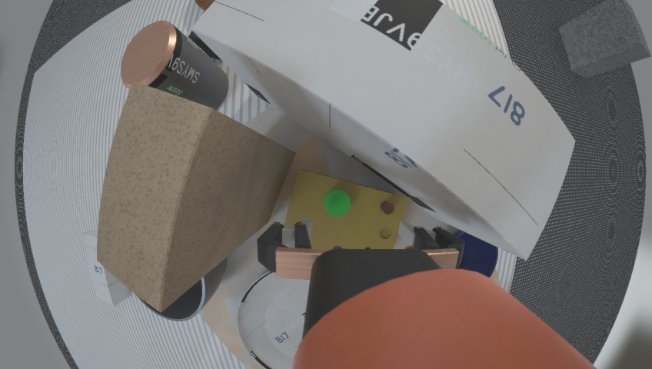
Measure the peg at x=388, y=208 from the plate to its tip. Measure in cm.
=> about 1cm
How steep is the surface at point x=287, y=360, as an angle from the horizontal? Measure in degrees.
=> about 17°
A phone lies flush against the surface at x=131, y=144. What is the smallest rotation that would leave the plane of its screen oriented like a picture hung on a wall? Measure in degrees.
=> about 90°
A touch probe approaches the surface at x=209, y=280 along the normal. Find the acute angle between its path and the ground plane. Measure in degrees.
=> about 1°
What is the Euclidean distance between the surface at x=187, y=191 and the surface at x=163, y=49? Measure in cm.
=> about 15cm
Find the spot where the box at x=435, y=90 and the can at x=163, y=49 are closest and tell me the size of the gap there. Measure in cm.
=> about 4cm
